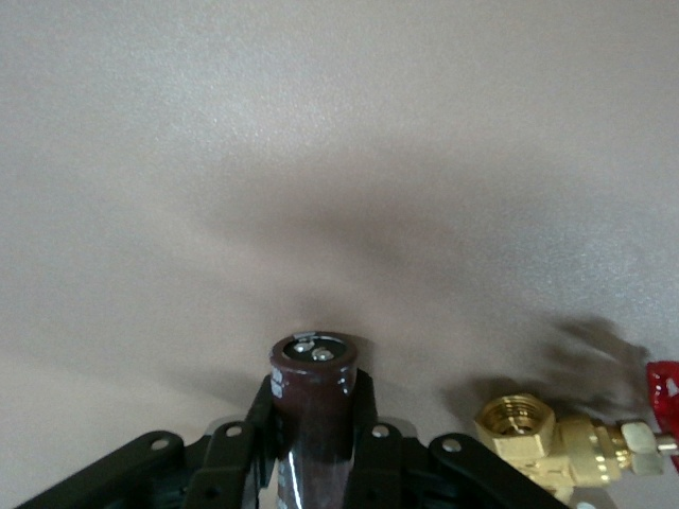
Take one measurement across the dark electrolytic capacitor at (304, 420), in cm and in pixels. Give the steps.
Actual size ~ 2.4 cm
Edge pixels: (277, 420), (351, 420)
Size in pixels = 351 - 277 = 74 px
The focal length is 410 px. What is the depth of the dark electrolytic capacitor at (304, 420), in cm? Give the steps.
Depth = focal length * actual size / size in pixels = 410 * 2.4 / 74 = 13.3 cm
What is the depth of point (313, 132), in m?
0.138
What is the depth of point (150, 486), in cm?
10.3
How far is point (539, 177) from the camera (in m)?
0.139
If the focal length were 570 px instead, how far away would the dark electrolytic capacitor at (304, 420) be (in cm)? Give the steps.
Depth = focal length * actual size / size in pixels = 570 * 2.4 / 74 = 18.5 cm
